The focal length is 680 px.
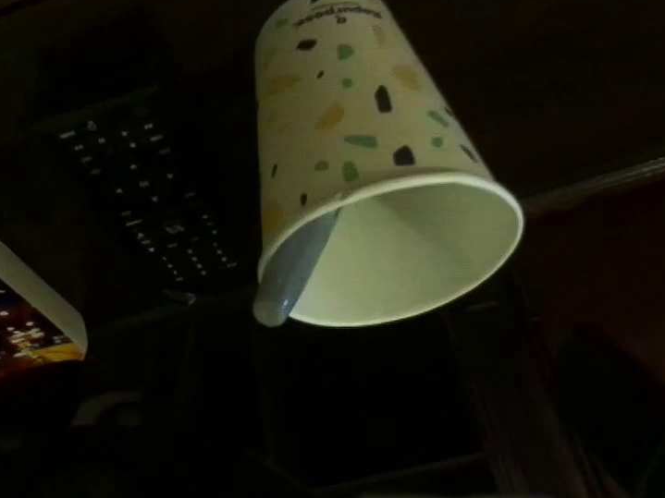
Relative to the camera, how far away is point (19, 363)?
0.393 m

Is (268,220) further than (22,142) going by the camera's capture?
No

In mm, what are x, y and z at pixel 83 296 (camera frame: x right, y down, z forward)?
(-151, 29, 396)

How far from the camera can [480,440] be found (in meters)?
0.377

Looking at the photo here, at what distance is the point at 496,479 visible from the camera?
36.4 cm

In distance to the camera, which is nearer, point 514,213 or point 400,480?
point 514,213

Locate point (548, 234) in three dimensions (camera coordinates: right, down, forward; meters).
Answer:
(0.129, -0.009, 0.428)

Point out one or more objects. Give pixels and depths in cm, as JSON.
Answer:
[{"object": "remote", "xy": [145, 193], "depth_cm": 30.5}, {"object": "cup", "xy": [374, 137], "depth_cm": 21.3}]

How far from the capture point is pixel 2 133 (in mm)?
288

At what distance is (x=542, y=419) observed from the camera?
379 millimetres

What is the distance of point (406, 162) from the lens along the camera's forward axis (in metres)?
0.204

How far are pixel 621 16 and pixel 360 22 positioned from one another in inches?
5.19

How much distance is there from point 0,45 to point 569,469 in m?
0.335

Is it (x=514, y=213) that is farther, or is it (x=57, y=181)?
(x=57, y=181)

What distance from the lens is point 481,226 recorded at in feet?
0.789

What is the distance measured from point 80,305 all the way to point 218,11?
8.56 inches

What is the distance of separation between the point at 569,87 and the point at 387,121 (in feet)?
0.550

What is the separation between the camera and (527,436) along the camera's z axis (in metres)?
0.375
